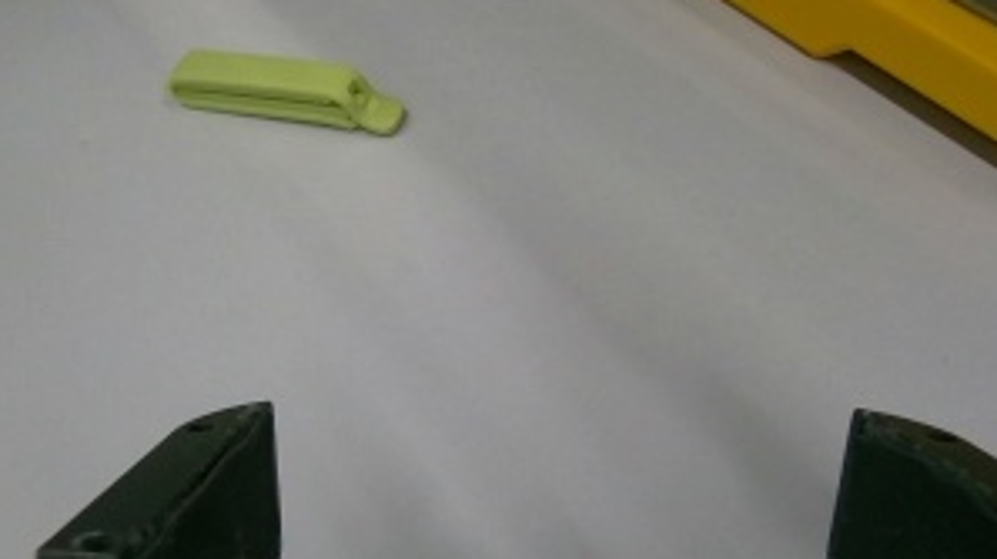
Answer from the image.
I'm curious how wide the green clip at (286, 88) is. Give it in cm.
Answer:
1.6
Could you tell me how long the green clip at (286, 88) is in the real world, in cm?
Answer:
6.4
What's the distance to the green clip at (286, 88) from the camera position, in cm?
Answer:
19.5
